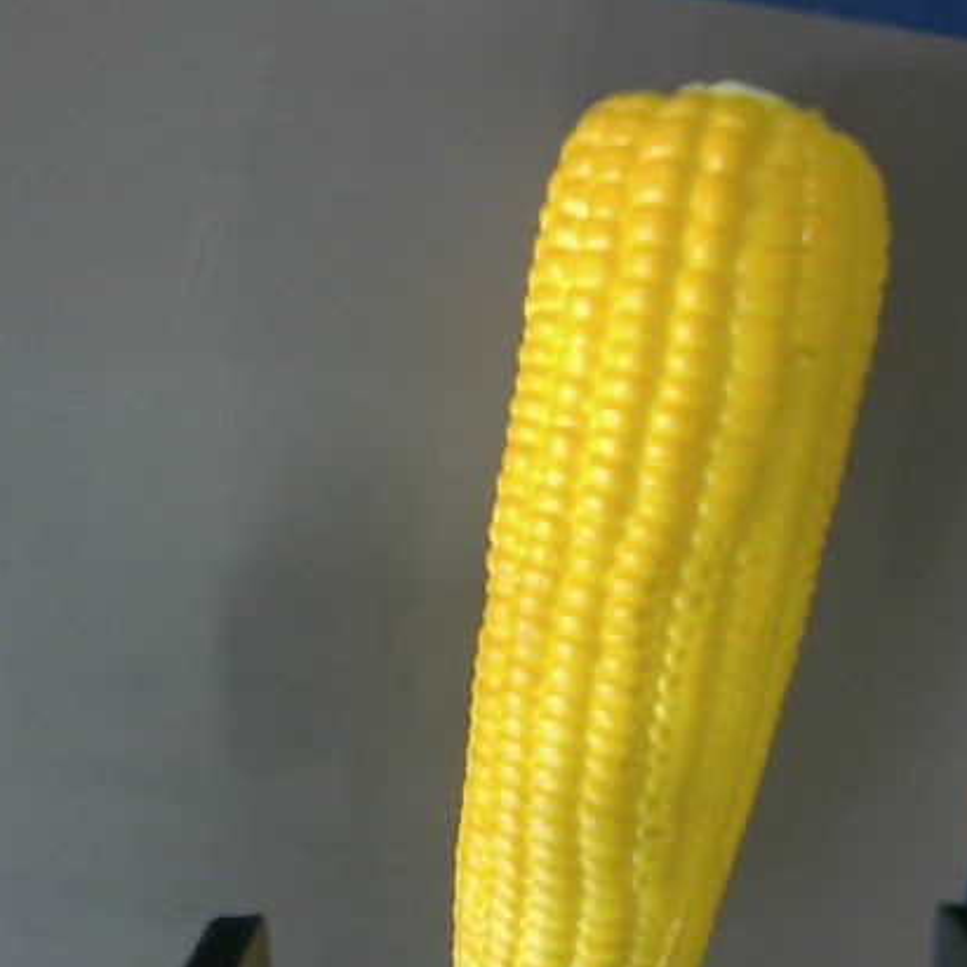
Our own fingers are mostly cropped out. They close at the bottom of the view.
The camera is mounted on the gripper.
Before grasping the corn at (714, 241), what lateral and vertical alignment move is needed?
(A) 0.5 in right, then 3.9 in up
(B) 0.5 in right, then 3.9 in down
(A)
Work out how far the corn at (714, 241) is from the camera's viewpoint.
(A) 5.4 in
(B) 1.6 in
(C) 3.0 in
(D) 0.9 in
(A)
